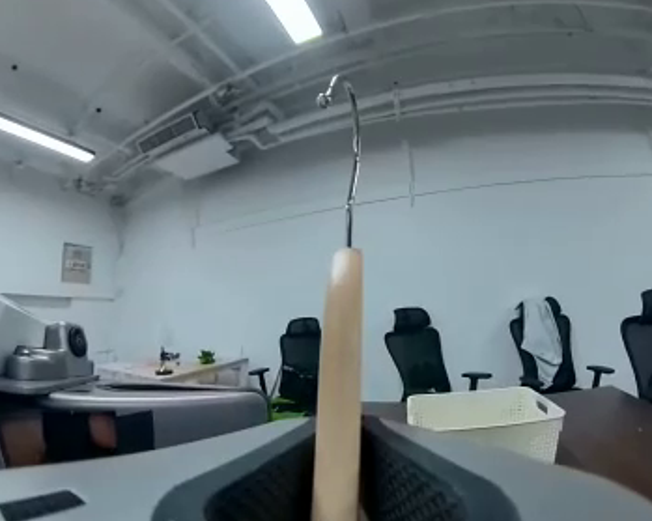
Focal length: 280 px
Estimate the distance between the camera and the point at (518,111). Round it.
2.1 metres
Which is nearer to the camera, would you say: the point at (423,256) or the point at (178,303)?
the point at (423,256)
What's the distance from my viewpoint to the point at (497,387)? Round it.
1.9 metres
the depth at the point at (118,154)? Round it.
3.2 metres
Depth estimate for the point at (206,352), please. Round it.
2.3 metres
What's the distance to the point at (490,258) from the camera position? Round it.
2.1 metres
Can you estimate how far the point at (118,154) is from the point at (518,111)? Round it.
4.6 metres
